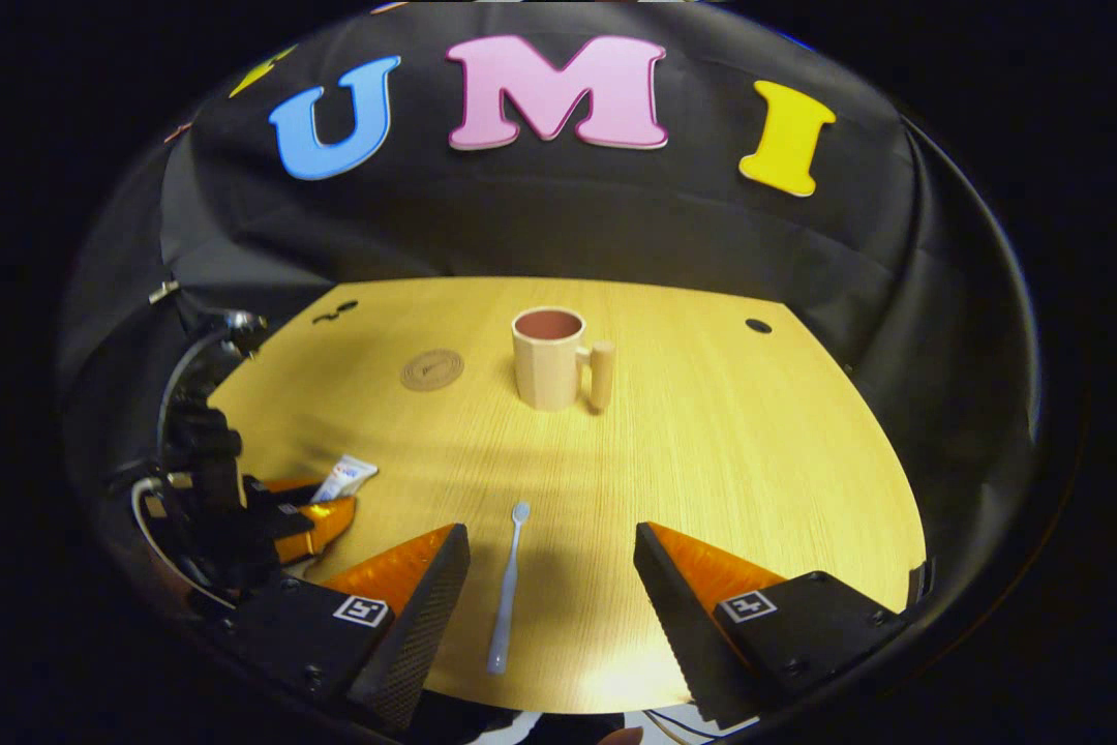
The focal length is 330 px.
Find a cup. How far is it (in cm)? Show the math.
Position in the image: (551, 355)
Endpoints: (515, 359), (614, 357)
Span in the image = sqrt((614 - 515)^2 + (359 - 357)^2) = 99 px
True span ≈ 10.2 cm
Depth = focal length * true span / span in the image = 330 * 10.2 / 99 = 34.0 cm
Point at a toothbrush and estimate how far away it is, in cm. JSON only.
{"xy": [519, 508], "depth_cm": 27.3}
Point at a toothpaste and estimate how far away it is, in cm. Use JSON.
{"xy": [350, 472], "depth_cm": 29.0}
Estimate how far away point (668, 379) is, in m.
0.41
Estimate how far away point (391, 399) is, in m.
0.40
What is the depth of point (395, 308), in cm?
60.7
